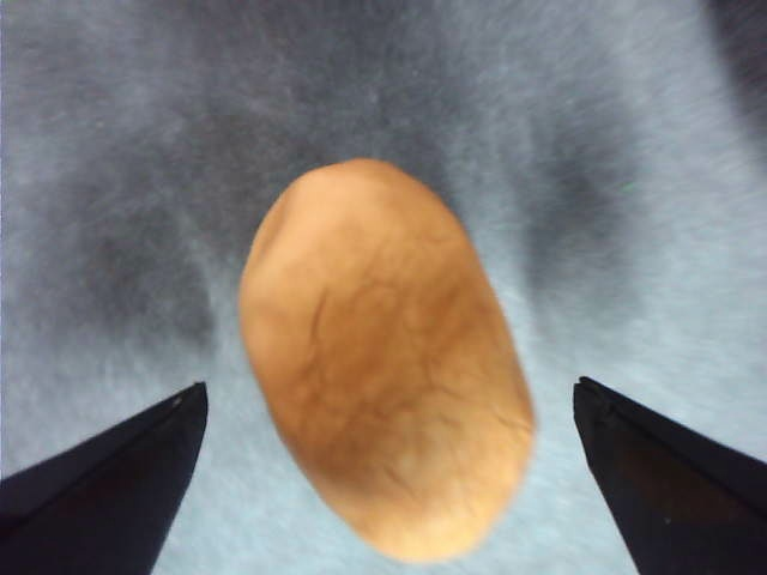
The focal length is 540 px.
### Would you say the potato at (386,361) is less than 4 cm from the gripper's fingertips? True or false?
true

